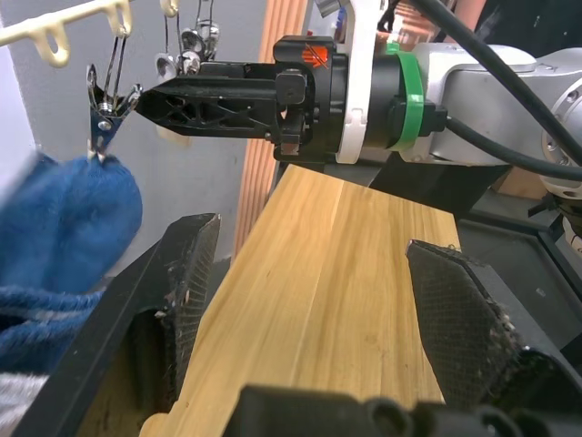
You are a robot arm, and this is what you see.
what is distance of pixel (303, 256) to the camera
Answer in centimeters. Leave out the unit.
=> 41.9
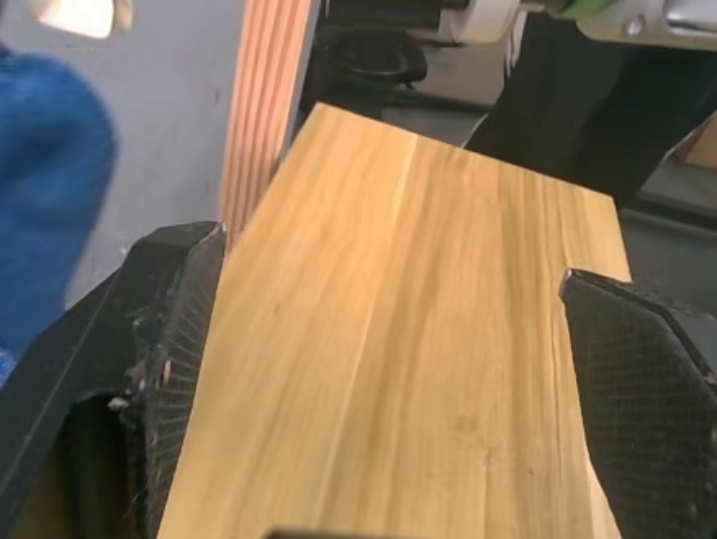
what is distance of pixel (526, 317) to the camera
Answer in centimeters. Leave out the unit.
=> 42.7
